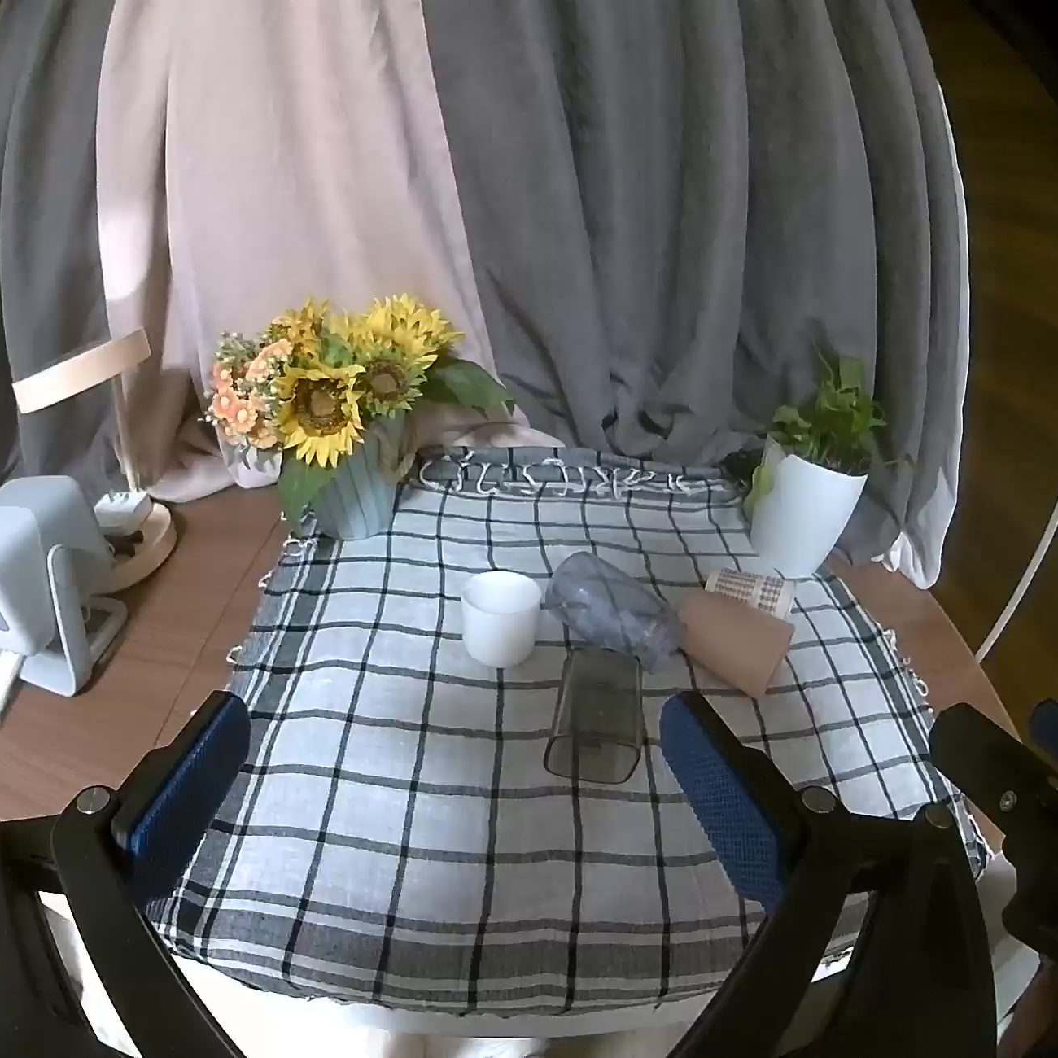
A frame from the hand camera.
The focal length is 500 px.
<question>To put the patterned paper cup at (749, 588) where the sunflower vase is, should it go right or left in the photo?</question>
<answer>Left.</answer>
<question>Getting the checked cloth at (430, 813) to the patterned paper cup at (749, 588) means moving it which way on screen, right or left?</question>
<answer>Right.</answer>
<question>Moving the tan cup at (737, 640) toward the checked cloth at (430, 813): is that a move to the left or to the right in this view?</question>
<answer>Left.</answer>
